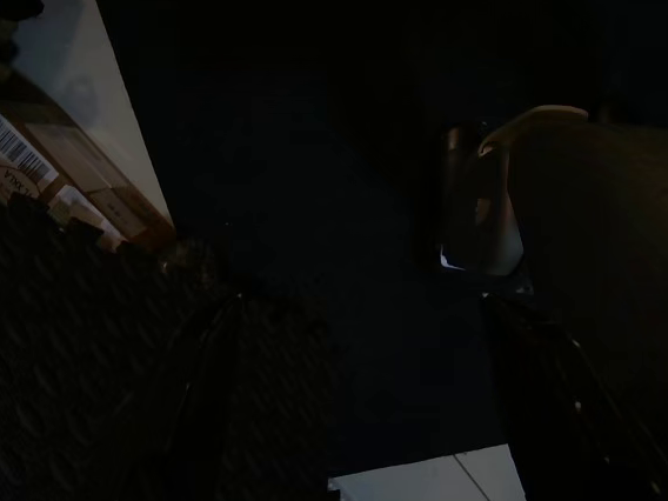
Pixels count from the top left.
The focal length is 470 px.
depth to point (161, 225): 23 inches.
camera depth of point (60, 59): 23 inches.
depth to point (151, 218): 23 inches.
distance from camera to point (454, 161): 22 inches.
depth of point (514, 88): 22 inches.
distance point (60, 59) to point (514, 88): 22 inches.
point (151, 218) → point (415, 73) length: 14 inches.
